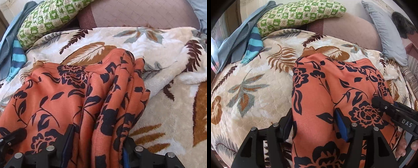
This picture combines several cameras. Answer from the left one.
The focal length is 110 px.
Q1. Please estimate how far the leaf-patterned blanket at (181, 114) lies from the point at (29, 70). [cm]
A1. about 41 centimeters

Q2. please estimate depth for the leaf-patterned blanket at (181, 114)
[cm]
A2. about 12 centimeters

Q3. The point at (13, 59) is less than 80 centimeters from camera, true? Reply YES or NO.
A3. YES

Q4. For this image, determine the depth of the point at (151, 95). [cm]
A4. about 16 centimeters

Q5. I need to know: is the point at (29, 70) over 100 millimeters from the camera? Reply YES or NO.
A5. YES

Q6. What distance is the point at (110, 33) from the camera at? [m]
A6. about 0.33 meters

